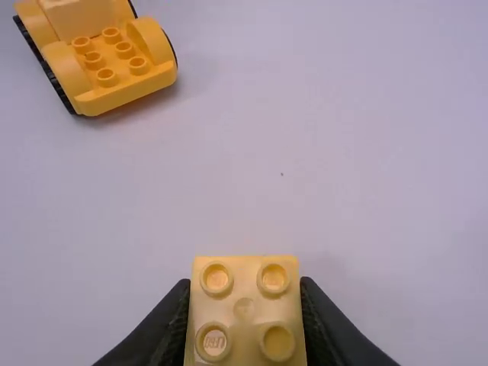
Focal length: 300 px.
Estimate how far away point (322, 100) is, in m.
0.171
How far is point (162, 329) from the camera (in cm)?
6.3
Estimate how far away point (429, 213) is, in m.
0.132
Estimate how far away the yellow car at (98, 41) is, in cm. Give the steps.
Actual size ≈ 5.7 cm
Edges: (42, 65), (152, 19)
Size in pixels = √((152 − 42)² + (65 − 19)²) = 119 px
Distance from the camera = focal length × actual size ÷ size in pixels = 300 × 5.7 ÷ 119 = 14.4 cm
